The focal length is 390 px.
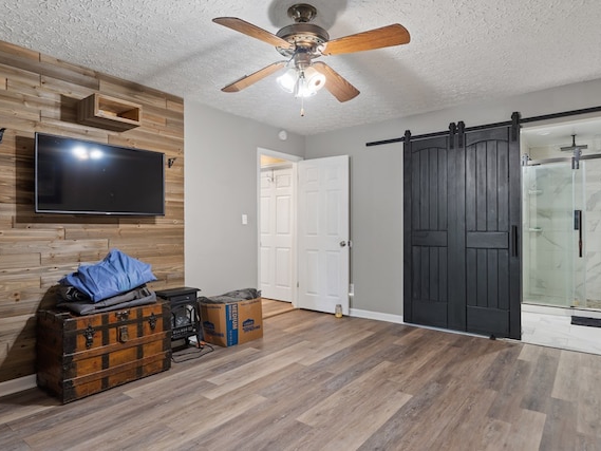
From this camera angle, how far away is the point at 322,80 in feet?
8.16

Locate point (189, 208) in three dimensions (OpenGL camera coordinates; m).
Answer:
(-1.12, 0.17, -3.95)

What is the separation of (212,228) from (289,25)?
8.11 ft

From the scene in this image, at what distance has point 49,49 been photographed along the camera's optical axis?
2857mm

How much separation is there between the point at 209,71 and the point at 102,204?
1394 millimetres

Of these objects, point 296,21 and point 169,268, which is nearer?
point 296,21

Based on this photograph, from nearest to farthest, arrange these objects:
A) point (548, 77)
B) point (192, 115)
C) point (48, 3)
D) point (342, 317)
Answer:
1. point (48, 3)
2. point (548, 77)
3. point (192, 115)
4. point (342, 317)

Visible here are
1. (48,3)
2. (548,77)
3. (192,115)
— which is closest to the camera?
(48,3)

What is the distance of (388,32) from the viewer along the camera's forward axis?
196cm

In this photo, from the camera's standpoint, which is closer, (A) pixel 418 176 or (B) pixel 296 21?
(B) pixel 296 21

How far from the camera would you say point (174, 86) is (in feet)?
11.7

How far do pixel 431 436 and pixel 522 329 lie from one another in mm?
2723

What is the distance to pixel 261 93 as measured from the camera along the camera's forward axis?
3.73 meters

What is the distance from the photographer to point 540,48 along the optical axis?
2.76 meters

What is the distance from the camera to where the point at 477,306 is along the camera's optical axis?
4.01m

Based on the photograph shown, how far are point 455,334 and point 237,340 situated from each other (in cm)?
229

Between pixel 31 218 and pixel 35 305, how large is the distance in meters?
0.64

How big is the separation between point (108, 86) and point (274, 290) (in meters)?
3.63

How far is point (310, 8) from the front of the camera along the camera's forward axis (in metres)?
2.25

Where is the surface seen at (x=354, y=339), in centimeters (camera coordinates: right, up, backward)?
(55, -116, -392)

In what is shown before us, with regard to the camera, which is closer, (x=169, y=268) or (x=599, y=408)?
(x=599, y=408)

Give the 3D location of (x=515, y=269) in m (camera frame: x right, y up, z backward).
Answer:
(2.13, -0.44, -3.78)

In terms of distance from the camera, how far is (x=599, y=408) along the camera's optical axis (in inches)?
94.7
